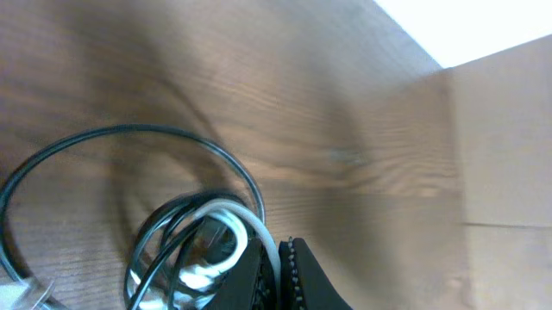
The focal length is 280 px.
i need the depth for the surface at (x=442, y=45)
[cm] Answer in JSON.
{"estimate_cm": 64.4}

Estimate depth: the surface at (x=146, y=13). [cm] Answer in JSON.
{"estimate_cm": 20.4}

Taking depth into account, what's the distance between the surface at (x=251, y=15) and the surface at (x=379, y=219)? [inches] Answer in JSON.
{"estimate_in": 12.2}

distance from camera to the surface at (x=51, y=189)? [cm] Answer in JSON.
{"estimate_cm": 15.4}

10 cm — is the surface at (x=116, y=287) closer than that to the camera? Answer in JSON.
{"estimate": false}

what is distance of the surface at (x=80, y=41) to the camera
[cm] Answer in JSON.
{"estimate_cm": 17.3}

